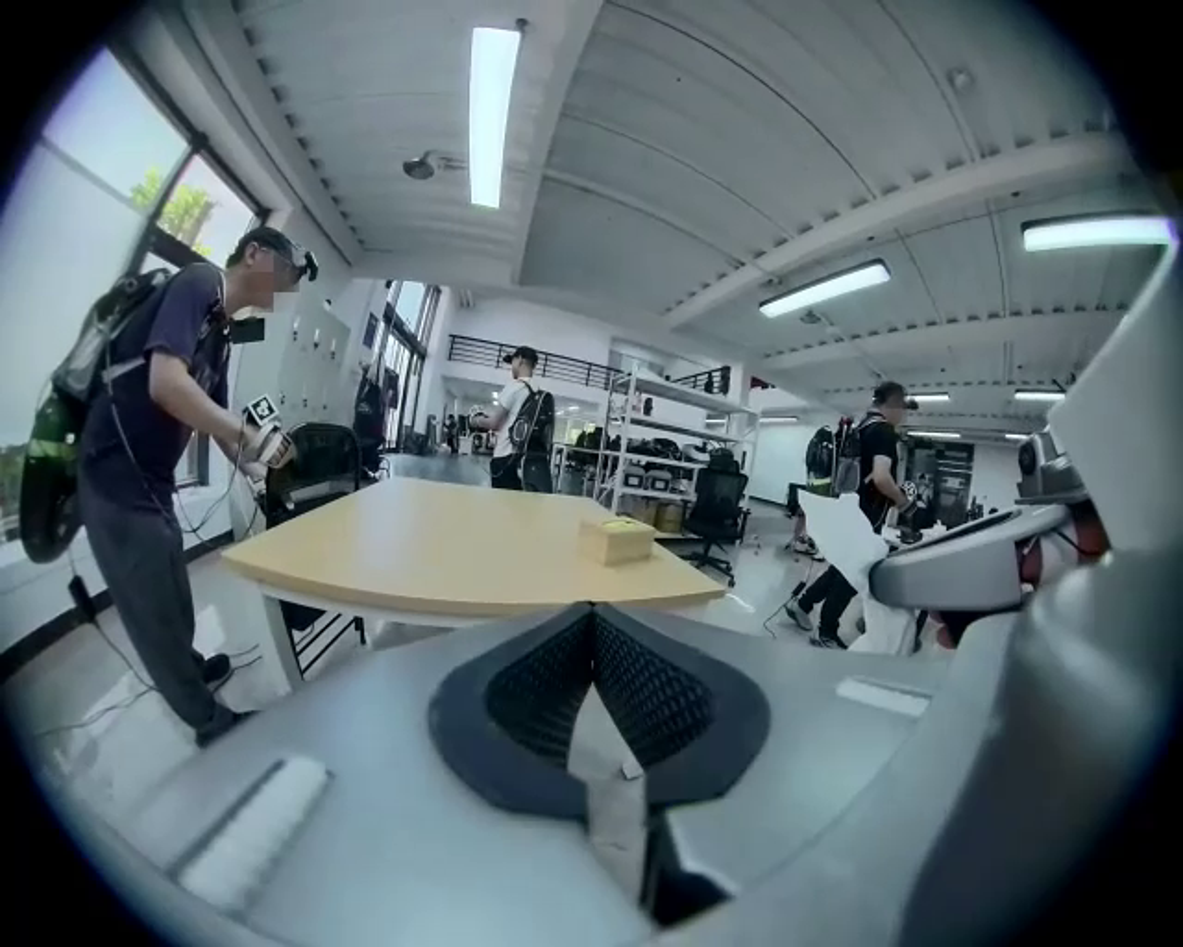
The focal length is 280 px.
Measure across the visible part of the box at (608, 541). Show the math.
True span ≈ 17.4 cm
Opposite edges: (579, 541), (653, 541)
Apparent span = 653 - 579 = 74 px
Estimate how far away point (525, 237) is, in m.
1.75
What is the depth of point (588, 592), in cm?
45.8
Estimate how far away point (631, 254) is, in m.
2.04
